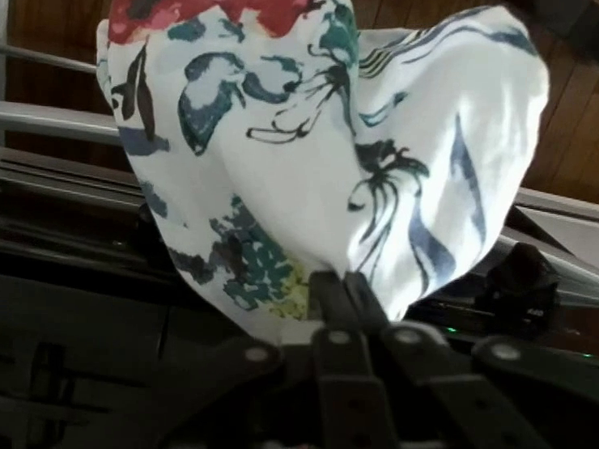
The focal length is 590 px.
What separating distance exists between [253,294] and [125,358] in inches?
6.30

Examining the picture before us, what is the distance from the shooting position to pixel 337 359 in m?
0.119

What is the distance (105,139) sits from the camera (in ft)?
1.434

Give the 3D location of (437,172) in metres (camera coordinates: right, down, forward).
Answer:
(0.038, -0.014, 0.170)

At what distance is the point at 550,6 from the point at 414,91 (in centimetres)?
105.9

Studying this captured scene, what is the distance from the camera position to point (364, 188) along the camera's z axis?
16.7 cm

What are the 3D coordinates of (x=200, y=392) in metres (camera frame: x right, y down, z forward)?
(-0.018, 0.030, 0.104)

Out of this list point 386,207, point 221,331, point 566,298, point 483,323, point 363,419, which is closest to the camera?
point 363,419

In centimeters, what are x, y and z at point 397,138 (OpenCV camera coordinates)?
(2.7, -2.4, 17.2)

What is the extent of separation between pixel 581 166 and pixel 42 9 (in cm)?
110.6

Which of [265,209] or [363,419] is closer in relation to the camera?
[363,419]

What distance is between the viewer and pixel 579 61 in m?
1.201

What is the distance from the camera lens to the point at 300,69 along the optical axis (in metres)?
0.176

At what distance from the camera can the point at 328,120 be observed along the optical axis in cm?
17.2

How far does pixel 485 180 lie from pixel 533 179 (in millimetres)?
1188

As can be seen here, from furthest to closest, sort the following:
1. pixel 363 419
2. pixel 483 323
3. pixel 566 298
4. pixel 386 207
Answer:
pixel 566 298
pixel 483 323
pixel 386 207
pixel 363 419

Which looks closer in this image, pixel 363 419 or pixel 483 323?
pixel 363 419

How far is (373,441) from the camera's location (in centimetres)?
8.9

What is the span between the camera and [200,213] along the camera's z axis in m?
0.181

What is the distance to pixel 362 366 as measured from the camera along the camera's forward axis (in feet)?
0.380

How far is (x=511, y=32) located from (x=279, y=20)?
66 mm

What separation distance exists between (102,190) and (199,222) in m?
0.295

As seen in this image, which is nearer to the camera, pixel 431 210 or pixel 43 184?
pixel 431 210
